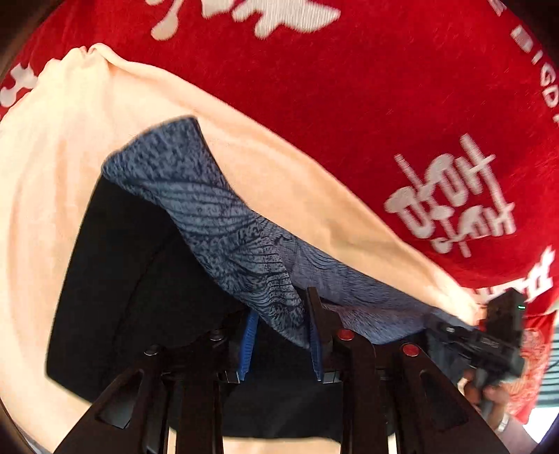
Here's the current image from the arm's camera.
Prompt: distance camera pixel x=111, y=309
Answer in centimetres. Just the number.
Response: 11.3

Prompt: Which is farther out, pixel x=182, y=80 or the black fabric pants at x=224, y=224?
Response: pixel x=182, y=80

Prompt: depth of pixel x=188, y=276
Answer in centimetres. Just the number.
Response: 13.0

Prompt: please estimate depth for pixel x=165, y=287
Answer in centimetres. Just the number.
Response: 12.6

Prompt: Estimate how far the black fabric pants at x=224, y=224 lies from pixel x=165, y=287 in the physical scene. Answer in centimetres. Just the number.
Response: 6.1

